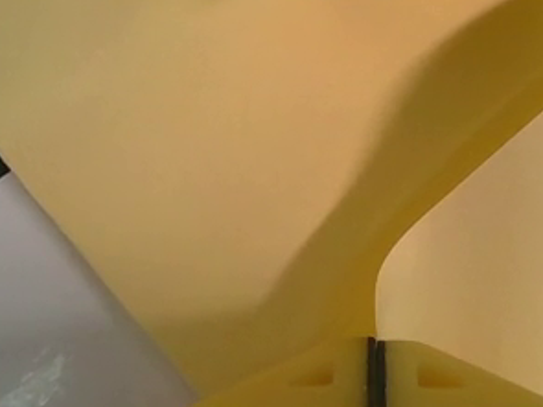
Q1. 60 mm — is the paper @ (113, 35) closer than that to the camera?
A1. no

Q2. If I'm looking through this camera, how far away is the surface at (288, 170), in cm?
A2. 11.3

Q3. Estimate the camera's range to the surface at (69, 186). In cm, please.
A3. 10.8

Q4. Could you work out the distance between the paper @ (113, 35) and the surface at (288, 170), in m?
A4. 0.033

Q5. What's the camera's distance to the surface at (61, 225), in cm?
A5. 10.8

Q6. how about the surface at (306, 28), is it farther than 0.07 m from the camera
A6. yes

